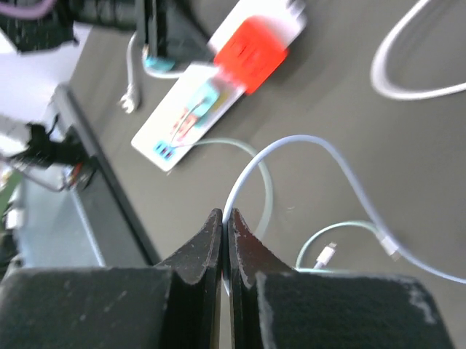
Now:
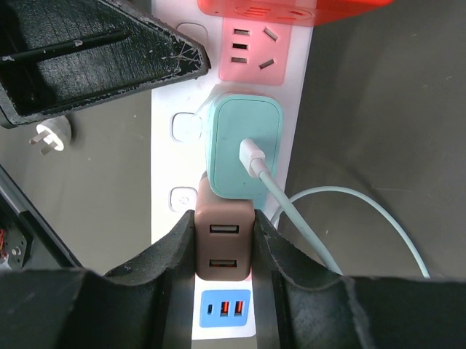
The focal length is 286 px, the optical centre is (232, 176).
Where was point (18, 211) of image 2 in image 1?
[90, 155]
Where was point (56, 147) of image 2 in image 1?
[127, 110]
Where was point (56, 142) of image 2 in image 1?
[128, 107]
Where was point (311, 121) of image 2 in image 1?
[245, 97]
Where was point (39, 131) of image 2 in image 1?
[122, 100]
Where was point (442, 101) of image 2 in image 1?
[289, 89]
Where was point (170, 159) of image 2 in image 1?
[181, 101]
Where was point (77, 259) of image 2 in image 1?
[119, 181]
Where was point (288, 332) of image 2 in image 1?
on the gripper
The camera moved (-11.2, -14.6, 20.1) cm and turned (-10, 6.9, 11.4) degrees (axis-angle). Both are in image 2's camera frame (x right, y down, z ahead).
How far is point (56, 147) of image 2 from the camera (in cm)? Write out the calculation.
In image 1: (127, 110)
Lens distortion: small
With the camera's turn undone = (127, 110) rotated by (10, -6.9, -11.4) degrees = (61, 78)
Disparity in y = 78 - 147 = -69 px
Pixels from centre = 78 - 176 = -98 px
Depth = (focal length · move down - pixels from centre · move ahead) / disparity = (286 · (-14.6) - (-98) · 20.1) / (-69) = (-4175.6 - (-1969.8)) / (-69) = -2205.8 / (-69) = 32.0 cm
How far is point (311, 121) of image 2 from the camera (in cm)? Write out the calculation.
In image 1: (245, 97)
Lens distortion: small
With the camera's turn undone = (245, 97) rotated by (10, -6.9, -11.4) degrees = (188, 42)
Disparity in x = 188 - 311 = -123 px
Pixels from centre = 188 - 232 = -44 px
Depth = (focal length · move right - pixels from centre · move ahead) / disparity = (286 · (-11.2) - (-44) · 20.1) / (-123) = (-3203.2 - (-884.4)) / (-123) = -2318.8 / (-123) = 18.9 cm
